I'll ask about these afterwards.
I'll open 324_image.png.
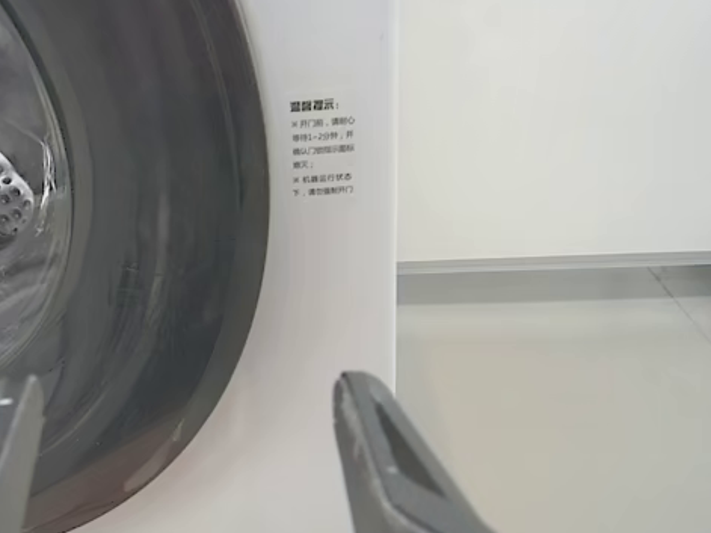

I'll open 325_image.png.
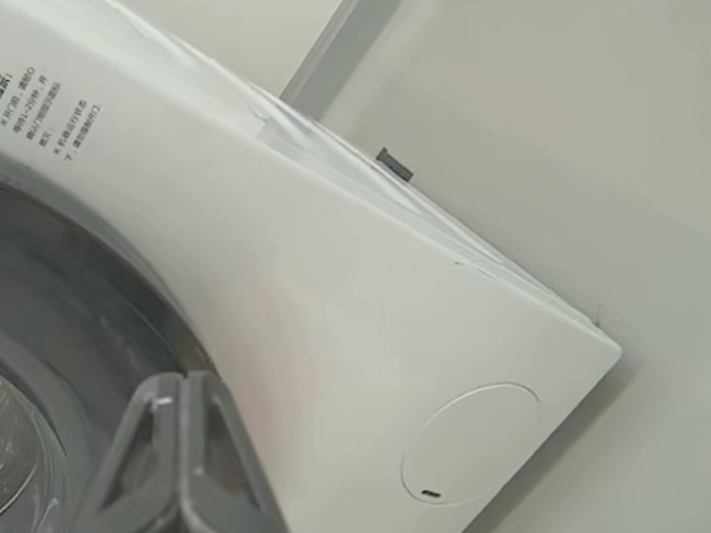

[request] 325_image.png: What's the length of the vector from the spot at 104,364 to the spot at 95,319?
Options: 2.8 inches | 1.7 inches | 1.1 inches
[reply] 1.1 inches
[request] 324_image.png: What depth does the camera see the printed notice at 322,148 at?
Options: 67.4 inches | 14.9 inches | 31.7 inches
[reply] 14.9 inches
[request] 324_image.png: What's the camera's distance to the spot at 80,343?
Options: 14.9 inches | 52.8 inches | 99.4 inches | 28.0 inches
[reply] 14.9 inches
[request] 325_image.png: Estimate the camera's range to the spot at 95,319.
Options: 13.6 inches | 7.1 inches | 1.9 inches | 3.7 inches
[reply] 13.6 inches
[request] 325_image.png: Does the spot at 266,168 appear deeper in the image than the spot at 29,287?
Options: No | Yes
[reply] Yes
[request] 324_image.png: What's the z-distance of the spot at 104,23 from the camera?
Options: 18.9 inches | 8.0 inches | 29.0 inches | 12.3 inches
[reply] 12.3 inches
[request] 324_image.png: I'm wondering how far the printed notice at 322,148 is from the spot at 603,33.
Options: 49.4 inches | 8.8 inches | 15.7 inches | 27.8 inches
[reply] 27.8 inches
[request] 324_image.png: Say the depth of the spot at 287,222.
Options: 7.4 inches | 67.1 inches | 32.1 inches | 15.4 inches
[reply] 15.4 inches
